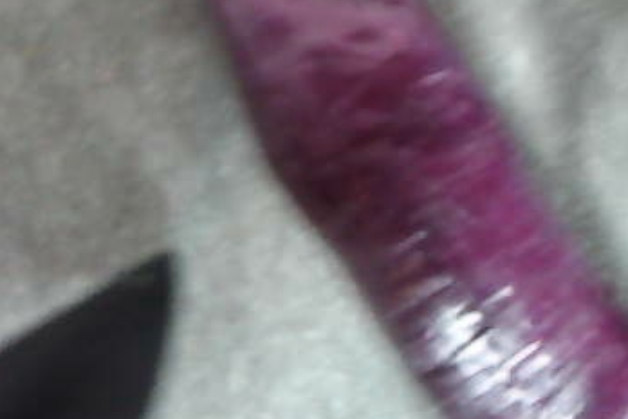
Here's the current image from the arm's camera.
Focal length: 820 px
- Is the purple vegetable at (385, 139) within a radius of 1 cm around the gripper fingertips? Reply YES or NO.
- NO
